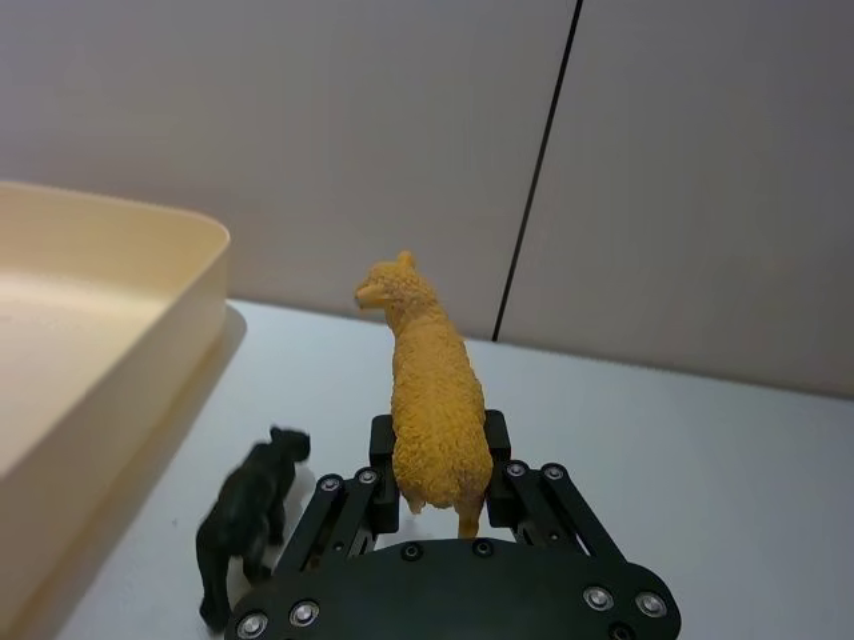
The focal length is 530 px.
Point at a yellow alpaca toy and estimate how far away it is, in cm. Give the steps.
Location: (430, 382)
Edges: (391, 405), (480, 385)
Apparent size = √((480 − 391)² + (405 − 385)²) = 91 px
Actual size ≈ 2.9 cm
Depth = focal length × actual size / apparent size = 530 × 2.9 / 91 = 16.9 cm
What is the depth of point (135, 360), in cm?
24.1
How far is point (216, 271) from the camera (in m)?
0.329
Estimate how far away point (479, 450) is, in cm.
15.2
